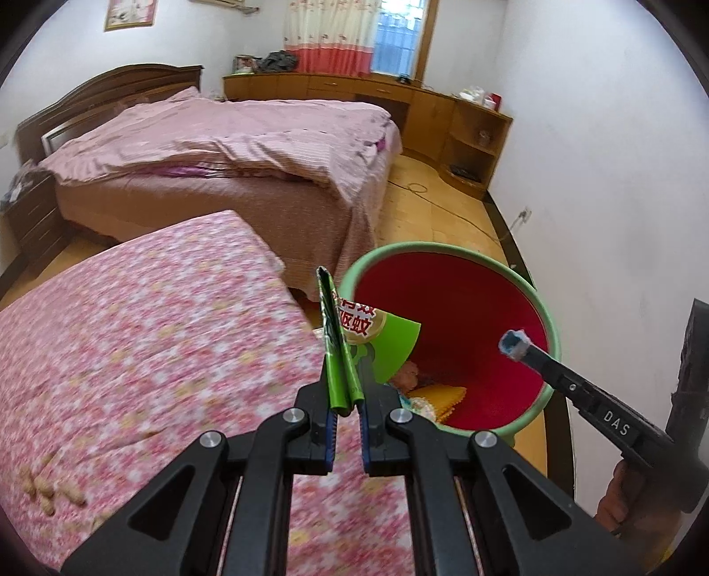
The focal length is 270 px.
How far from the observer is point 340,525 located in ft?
0.410

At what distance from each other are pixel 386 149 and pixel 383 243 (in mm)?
477

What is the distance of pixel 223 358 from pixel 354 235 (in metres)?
0.578

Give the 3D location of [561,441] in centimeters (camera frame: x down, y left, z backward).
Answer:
(50.3, -71.0, -61.1)

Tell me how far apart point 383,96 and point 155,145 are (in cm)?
236.5

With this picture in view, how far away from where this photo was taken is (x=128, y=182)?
723 millimetres

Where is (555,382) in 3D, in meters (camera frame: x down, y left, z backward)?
(0.067, -0.154, -0.155)

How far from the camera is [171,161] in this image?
71.2 centimetres

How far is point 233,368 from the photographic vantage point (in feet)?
0.645

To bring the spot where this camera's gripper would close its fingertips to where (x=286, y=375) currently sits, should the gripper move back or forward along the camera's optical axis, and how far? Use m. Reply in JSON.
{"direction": "forward", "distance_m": 0.069}

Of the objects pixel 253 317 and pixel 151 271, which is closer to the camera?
pixel 253 317

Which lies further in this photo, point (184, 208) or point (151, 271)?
point (184, 208)

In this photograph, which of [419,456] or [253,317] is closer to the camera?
[419,456]

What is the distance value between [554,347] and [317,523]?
0.269m

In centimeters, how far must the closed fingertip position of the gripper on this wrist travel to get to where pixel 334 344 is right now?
3.0

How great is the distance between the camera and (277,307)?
0.244m

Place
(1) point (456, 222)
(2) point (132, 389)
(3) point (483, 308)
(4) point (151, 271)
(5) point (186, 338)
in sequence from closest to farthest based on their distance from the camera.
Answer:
(2) point (132, 389) < (5) point (186, 338) < (4) point (151, 271) < (3) point (483, 308) < (1) point (456, 222)

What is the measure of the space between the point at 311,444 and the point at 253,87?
3.555 metres

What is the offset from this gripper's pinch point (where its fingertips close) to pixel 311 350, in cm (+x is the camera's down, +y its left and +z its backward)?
(1.3, 3.2, -9.0)

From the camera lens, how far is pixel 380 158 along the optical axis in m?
1.021

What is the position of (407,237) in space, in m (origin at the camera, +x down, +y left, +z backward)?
(-0.299, -0.307, -1.442)

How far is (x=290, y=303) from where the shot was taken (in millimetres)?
257

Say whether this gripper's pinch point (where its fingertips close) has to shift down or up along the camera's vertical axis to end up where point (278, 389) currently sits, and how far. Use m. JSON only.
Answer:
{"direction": "down", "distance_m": 0.038}

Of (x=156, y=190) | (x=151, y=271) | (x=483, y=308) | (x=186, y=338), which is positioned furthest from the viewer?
(x=156, y=190)

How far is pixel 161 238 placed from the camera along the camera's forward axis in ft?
0.985

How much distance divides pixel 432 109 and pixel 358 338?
2.853m

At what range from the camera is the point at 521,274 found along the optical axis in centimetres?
126.2
